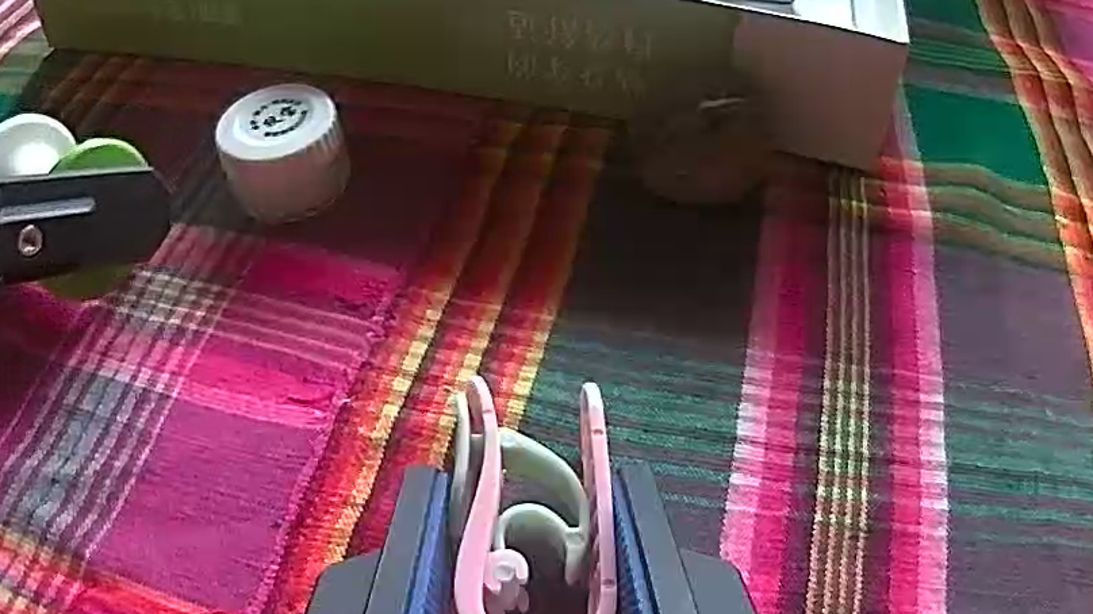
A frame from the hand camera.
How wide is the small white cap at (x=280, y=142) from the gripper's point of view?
0.026m.
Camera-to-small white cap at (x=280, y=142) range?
0.163m.
